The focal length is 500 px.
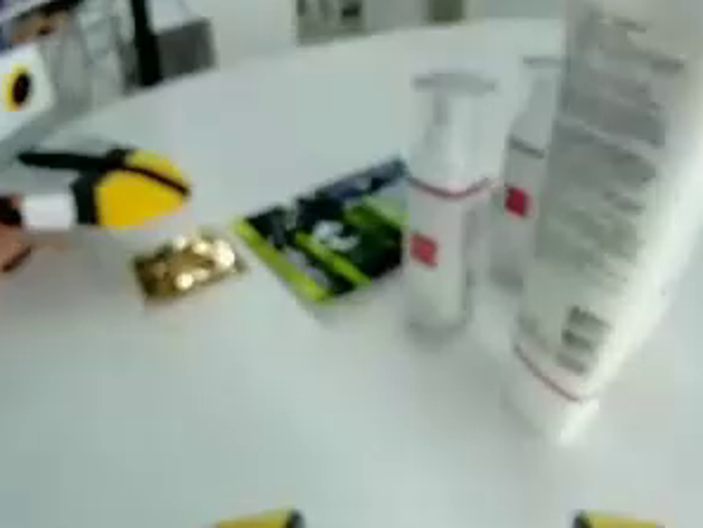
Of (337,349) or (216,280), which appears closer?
(337,349)

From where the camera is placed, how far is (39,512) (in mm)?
175

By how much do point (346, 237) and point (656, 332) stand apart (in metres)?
0.188

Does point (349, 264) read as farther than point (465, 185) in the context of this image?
Yes

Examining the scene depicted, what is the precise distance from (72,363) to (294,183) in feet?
0.673

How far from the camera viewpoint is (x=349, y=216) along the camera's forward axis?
1.062 ft

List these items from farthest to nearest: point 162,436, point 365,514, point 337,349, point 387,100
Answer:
1. point 387,100
2. point 337,349
3. point 162,436
4. point 365,514

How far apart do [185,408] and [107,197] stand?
0.412 feet

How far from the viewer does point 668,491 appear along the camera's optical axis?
0.539 feet

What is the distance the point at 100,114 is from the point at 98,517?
1.812 ft

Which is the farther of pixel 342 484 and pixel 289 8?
pixel 289 8

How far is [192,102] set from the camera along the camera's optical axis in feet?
1.848

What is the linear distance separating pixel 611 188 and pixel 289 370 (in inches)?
6.49

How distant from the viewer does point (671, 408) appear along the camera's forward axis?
0.195m

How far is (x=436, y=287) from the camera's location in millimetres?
216

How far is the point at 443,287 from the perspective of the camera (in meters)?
0.216

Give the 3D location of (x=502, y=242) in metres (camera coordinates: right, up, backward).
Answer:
(0.078, 0.012, -0.252)

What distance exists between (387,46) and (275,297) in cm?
56.5

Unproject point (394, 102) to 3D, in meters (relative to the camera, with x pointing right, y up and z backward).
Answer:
(0.040, 0.167, -0.504)

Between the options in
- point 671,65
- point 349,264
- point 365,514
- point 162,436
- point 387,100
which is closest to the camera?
point 671,65

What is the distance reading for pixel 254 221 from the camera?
335 mm

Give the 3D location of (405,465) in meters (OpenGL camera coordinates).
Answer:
(0.020, -0.081, -0.190)

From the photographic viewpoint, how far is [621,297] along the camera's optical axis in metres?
0.132
